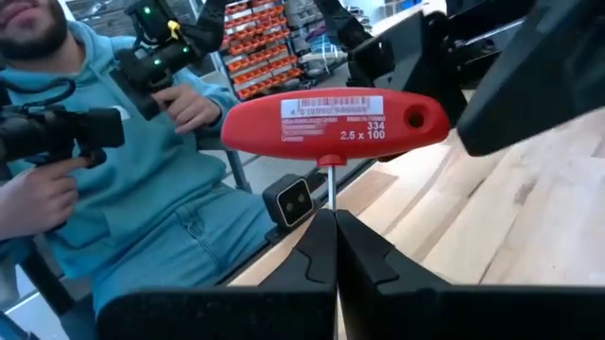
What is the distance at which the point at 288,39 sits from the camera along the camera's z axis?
10.494ft

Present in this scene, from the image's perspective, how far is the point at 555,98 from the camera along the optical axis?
0.301 ft

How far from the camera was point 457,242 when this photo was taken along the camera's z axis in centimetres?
27.9

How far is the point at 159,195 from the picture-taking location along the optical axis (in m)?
0.617

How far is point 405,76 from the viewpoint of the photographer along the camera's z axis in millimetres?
133

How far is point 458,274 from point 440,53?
184 mm

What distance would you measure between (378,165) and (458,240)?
17.7cm

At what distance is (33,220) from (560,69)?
47.5cm

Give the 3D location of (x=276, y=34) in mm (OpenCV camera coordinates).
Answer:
(-310, -1418, 3133)

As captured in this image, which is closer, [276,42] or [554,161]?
[554,161]

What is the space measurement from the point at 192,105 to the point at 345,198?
0.838ft

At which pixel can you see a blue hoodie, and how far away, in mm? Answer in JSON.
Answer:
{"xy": [142, 189], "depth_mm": 606}

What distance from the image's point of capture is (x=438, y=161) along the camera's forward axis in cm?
40.2

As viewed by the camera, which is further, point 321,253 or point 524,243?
point 524,243

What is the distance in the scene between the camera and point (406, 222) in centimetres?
32.0

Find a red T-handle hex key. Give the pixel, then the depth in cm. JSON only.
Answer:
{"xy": [337, 120], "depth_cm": 10.2}

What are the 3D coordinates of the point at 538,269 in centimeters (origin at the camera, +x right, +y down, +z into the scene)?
(17.9, 7.5, 23.4)

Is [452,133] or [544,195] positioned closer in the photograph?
[544,195]

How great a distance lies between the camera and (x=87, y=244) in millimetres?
587
